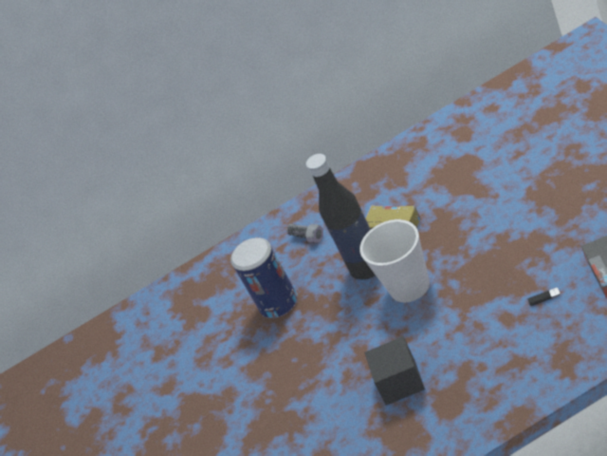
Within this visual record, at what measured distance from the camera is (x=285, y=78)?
2.448 meters

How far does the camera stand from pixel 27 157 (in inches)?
91.79

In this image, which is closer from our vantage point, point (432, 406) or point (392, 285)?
point (432, 406)

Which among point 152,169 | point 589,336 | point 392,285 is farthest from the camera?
point 152,169

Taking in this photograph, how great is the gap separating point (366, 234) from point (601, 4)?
53.98 inches

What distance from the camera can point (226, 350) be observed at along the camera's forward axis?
214.1 centimetres

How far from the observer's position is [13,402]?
2237mm

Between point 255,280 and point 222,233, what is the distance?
501 millimetres

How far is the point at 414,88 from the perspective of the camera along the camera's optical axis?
2.572m

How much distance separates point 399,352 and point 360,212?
25.0 centimetres

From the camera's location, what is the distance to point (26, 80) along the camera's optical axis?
2.254 m

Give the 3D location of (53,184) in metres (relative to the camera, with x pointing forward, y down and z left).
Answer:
(2.380, -0.075, 0.434)

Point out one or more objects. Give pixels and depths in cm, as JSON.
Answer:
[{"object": "can", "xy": [264, 277], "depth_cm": 208.7}, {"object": "bolt", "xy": [306, 232], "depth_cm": 222.3}]

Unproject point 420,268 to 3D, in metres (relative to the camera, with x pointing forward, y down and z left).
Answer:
(2.036, 0.060, -0.174)

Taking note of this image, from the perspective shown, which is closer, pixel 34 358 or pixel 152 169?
pixel 34 358

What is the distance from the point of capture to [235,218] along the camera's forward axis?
8.438 feet

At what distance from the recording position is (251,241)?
210.8 cm

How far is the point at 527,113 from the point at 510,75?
113mm
